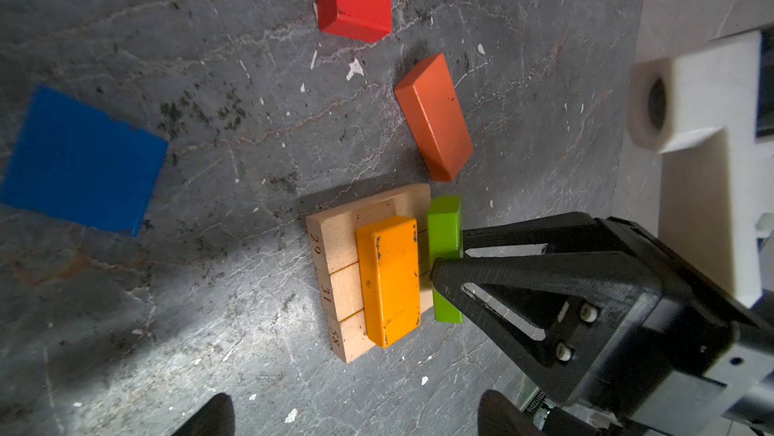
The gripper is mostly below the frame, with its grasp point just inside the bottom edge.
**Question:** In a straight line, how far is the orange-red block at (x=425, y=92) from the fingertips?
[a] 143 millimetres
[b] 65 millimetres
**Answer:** a

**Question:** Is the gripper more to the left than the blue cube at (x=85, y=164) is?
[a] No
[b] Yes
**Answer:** a

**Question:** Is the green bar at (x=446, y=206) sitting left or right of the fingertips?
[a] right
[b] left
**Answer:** a

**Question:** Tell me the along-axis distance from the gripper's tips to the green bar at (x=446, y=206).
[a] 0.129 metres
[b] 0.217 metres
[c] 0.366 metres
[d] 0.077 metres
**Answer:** d

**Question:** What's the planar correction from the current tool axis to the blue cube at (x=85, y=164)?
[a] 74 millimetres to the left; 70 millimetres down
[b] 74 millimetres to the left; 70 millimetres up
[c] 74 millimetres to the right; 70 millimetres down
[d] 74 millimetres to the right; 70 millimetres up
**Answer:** b

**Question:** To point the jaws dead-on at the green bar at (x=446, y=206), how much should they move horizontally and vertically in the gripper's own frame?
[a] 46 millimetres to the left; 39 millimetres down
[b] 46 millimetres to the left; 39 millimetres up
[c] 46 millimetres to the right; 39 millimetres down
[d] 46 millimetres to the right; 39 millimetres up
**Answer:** d

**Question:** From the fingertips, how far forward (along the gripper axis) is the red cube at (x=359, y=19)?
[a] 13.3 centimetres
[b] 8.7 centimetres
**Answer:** b

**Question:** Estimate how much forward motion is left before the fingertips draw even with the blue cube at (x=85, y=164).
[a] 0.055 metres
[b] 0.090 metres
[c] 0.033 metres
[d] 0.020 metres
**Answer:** d

